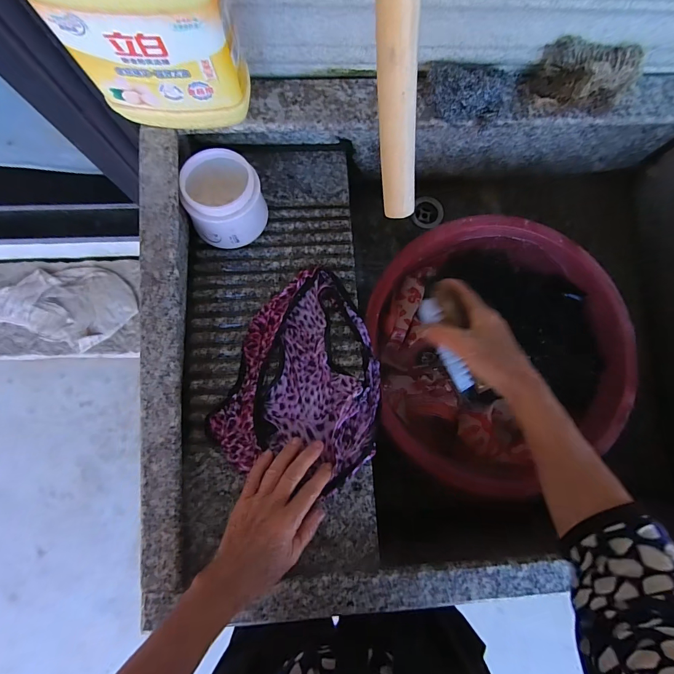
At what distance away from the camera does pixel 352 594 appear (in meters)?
0.36

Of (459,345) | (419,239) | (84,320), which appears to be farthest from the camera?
(84,320)

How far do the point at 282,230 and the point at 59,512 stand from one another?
1188mm

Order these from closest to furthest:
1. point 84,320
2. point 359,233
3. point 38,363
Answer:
point 359,233 < point 84,320 < point 38,363

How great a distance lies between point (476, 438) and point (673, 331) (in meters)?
0.38

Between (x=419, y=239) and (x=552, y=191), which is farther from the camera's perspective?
(x=552, y=191)

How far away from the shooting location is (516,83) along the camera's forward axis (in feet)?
1.44

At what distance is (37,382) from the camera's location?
1.11m

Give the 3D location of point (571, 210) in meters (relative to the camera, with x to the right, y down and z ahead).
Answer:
(0.445, -0.241, 0.685)

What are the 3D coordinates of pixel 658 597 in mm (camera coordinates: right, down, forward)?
(227, 184, 255)

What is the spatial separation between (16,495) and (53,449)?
0.16 meters

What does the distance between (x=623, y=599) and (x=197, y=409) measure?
0.42 meters

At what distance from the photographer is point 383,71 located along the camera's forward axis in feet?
0.66

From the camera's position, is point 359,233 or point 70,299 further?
point 70,299

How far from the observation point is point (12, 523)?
1056 mm

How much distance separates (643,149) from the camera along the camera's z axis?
58.4cm

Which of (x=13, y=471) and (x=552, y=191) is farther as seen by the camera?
(x=13, y=471)

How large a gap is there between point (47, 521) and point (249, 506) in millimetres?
1113

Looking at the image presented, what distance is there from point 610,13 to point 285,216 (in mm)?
410

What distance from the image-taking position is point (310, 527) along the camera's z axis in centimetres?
38.4

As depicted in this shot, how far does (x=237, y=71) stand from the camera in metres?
0.35

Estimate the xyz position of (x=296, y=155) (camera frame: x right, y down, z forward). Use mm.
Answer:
(-60, -269, 537)

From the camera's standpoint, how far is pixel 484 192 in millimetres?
634
